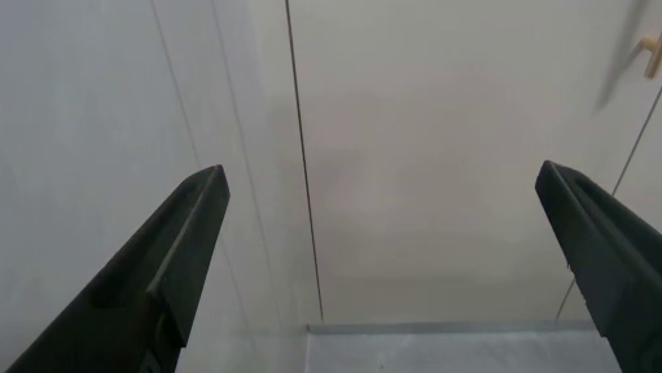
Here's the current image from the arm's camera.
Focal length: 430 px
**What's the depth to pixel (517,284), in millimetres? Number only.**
617

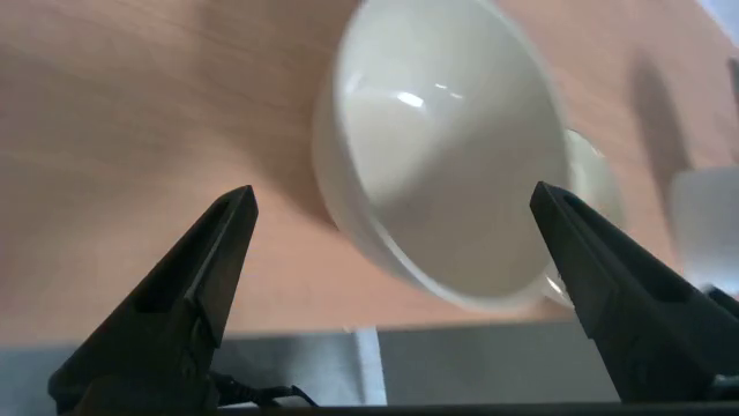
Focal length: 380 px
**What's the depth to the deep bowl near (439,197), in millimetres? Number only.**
218

